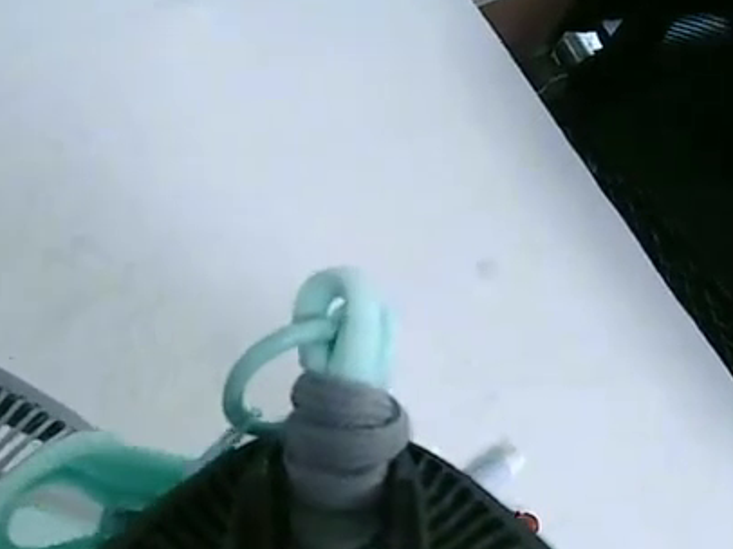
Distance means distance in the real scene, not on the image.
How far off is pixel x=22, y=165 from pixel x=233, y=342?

124 millimeters

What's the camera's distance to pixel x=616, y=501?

439 millimeters

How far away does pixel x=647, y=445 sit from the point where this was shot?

464 millimeters

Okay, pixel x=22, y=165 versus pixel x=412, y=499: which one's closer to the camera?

pixel x=412, y=499

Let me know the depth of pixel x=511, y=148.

517 millimeters

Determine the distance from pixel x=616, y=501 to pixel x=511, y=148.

222 millimeters

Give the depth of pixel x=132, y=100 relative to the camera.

416 millimeters

